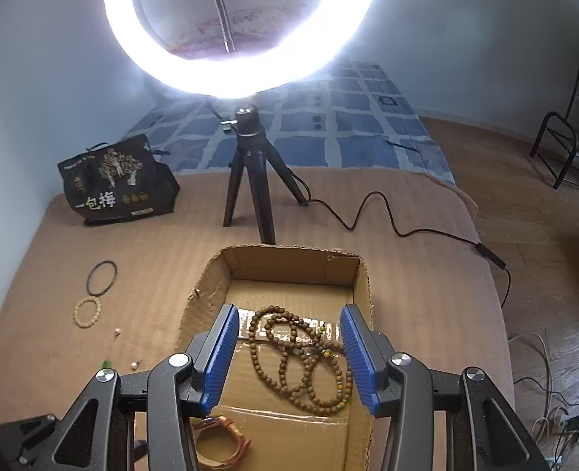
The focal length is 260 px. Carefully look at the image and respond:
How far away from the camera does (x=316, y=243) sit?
362 millimetres

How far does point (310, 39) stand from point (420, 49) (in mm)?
1431

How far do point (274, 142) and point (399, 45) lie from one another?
1.141m

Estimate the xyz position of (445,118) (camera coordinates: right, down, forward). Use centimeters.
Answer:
(98.2, -74.4, 130.5)

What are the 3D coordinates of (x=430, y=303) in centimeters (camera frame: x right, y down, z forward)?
(17.8, 8.4, 28.5)

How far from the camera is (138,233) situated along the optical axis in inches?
16.07

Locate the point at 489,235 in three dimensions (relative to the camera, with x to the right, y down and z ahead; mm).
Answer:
(719, -7, 735)

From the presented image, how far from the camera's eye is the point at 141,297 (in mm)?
324

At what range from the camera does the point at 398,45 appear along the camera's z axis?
104.5 centimetres

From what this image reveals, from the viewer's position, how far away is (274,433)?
20.2 centimetres

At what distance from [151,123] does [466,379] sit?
103.7 cm

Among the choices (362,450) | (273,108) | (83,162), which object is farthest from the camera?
(273,108)

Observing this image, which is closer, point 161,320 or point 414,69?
point 161,320

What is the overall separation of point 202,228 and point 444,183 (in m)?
0.446

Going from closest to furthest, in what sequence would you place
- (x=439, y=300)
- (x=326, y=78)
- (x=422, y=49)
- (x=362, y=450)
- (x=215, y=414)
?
(x=362, y=450) < (x=215, y=414) < (x=439, y=300) < (x=326, y=78) < (x=422, y=49)

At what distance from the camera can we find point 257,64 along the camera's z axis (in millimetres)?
184

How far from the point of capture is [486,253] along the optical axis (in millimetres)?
321

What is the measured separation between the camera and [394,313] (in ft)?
0.927

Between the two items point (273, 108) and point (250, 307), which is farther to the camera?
point (273, 108)

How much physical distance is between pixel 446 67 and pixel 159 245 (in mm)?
1638

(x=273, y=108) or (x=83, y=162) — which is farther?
(x=273, y=108)

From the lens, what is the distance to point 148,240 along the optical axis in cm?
39.4

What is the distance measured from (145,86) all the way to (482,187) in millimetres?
1510
